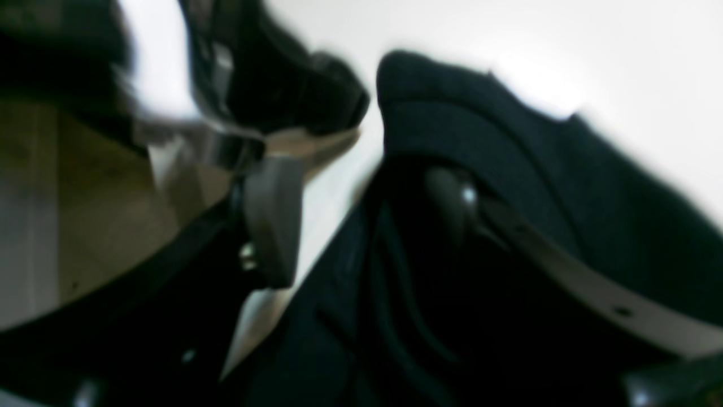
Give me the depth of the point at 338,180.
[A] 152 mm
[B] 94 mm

[A] 152 mm

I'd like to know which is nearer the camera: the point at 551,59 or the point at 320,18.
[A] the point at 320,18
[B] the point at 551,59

[B] the point at 551,59

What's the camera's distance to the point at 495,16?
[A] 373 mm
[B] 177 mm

[B] 177 mm

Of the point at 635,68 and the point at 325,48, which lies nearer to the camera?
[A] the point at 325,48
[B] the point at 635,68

[B] the point at 635,68

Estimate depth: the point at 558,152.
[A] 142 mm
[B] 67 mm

[A] 142 mm

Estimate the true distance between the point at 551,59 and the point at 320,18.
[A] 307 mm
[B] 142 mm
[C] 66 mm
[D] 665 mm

[B] 142 mm

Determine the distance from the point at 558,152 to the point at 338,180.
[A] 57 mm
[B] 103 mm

[B] 103 mm

